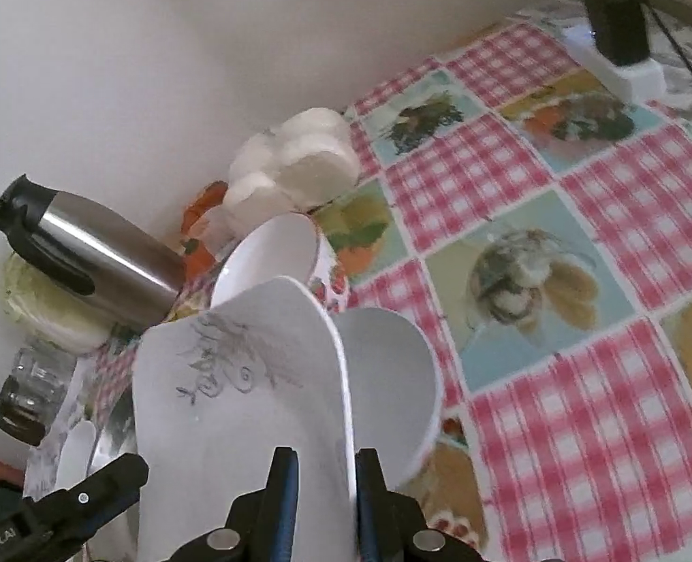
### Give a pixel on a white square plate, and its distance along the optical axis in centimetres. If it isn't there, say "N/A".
(238, 415), 16.0 centimetres

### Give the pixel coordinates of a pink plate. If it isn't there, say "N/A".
N/A

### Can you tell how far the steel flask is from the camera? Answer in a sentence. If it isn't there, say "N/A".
The range from the camera to the steel flask is 43.3 centimetres.

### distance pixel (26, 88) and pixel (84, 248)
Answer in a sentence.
Taking depth into account, pixel (26, 88) and pixel (84, 248) are 28.7 centimetres apart.

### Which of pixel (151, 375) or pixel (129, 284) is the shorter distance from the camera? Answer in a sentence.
Between pixel (151, 375) and pixel (129, 284), the one closer to the camera is pixel (151, 375).

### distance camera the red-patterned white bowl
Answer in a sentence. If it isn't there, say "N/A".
The red-patterned white bowl lies at roughly 35.3 centimetres from the camera.

